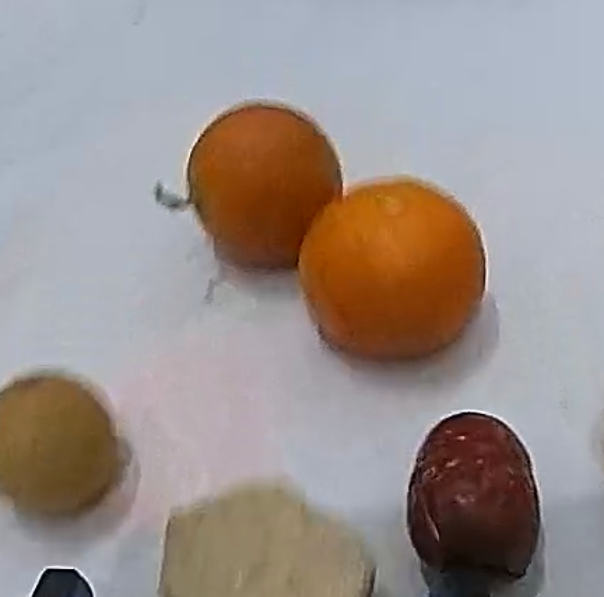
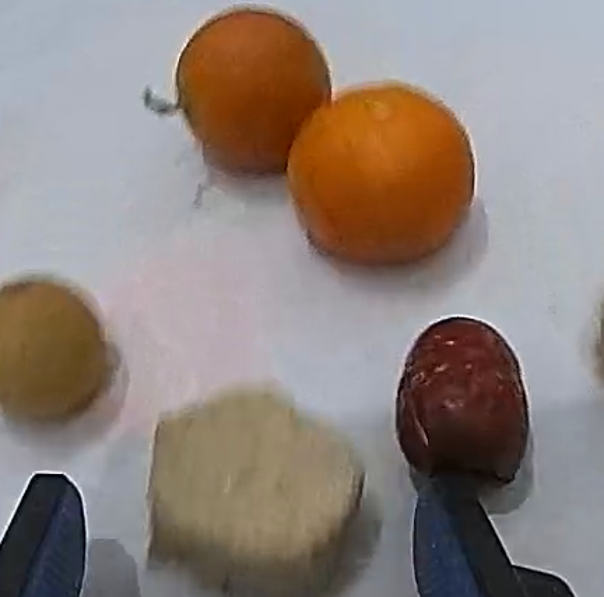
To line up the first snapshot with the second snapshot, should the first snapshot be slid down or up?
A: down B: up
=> B
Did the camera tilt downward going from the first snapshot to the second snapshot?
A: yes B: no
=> A
